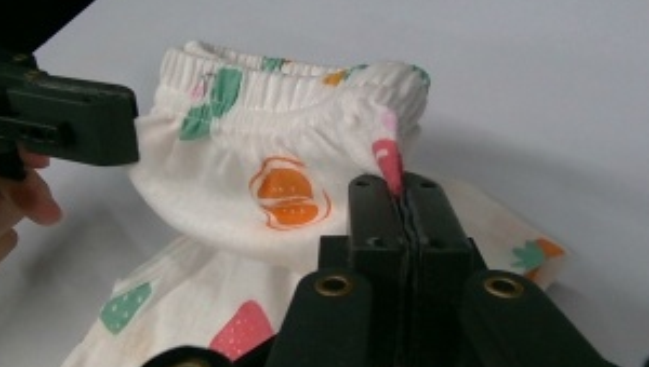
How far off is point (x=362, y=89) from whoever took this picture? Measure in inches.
4.5
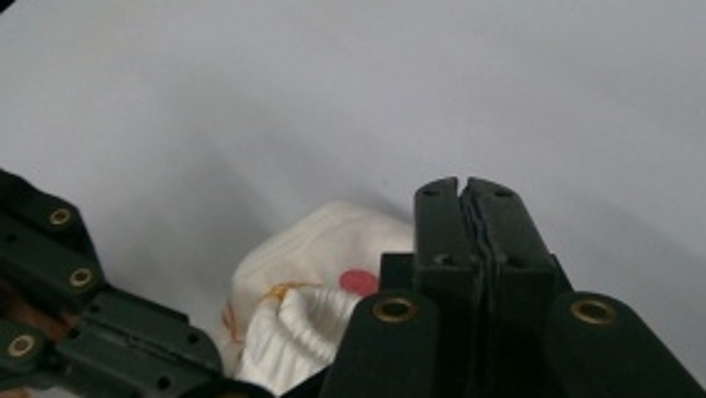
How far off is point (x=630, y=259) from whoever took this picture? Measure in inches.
6.4
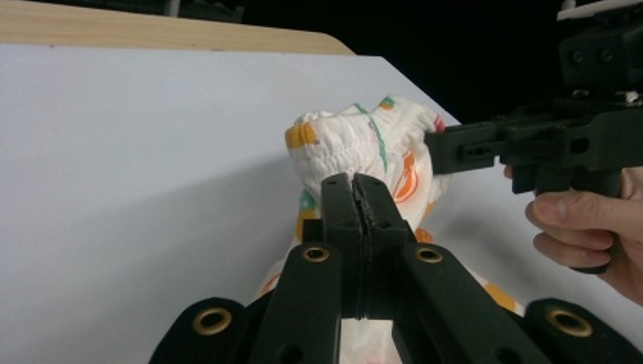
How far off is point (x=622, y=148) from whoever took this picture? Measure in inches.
6.4
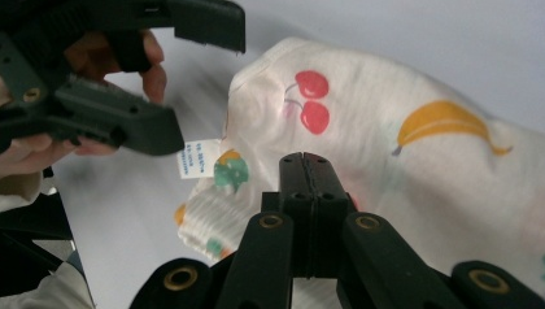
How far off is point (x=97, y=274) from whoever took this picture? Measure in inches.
8.9
